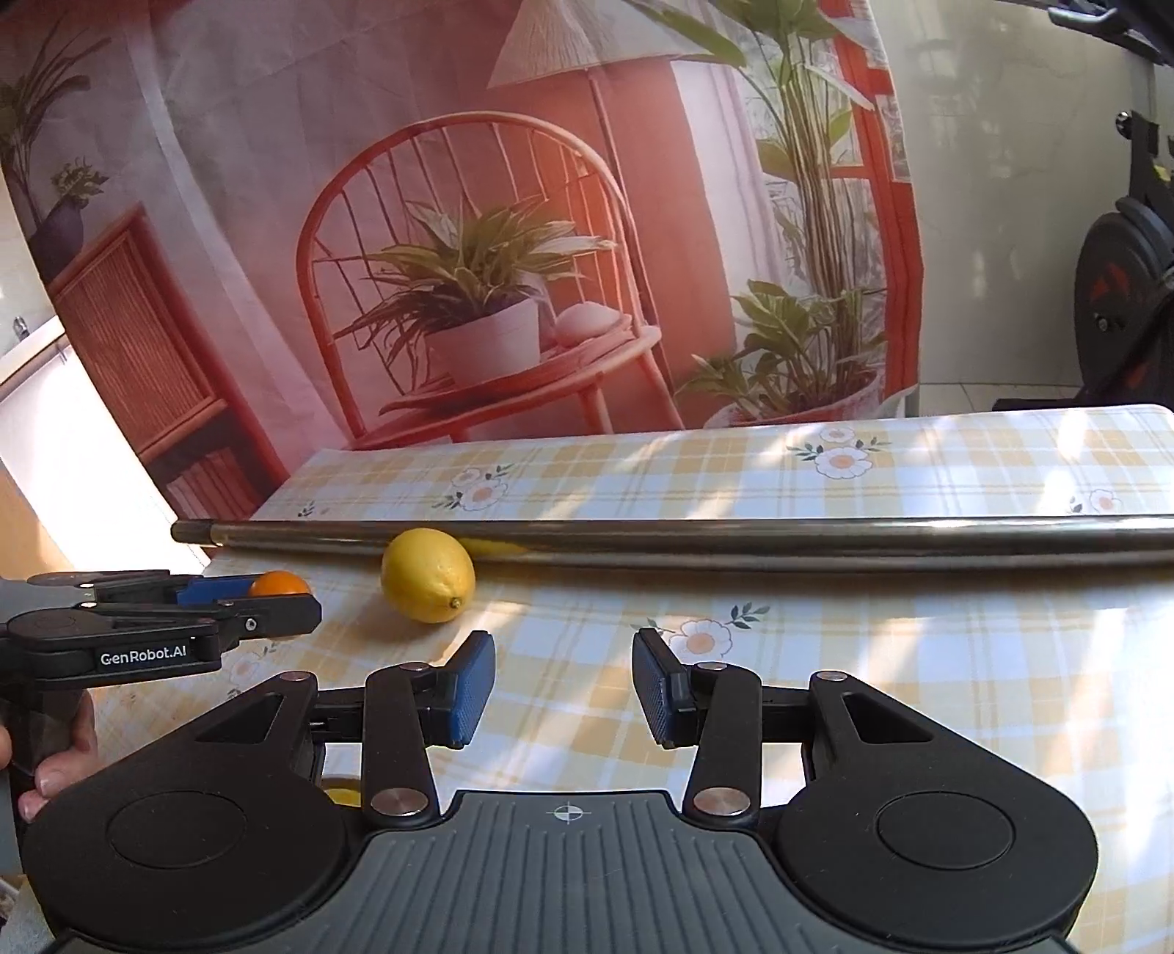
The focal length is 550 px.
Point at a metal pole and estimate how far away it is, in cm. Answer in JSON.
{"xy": [907, 544], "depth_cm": 22.8}
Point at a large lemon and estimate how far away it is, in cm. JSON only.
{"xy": [425, 574], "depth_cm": 29.9}
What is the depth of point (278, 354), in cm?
59.4
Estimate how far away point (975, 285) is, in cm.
91.5
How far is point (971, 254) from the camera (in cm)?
87.6
